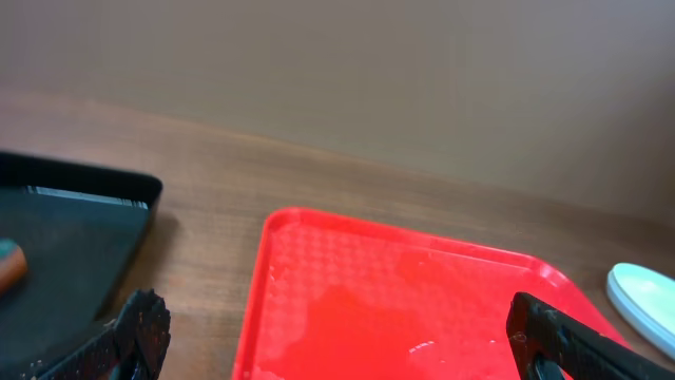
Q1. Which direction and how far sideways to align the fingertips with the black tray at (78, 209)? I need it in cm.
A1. Left 24.8 centimeters.

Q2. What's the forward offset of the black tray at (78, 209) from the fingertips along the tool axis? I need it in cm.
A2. Roughly 21.2 centimeters.

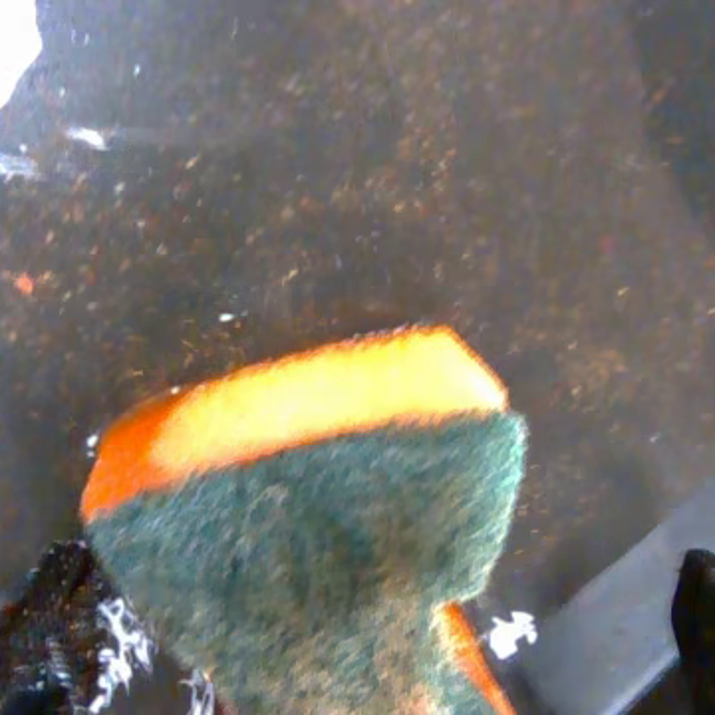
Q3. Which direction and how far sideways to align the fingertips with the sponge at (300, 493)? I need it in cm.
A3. Left 0.9 centimeters.

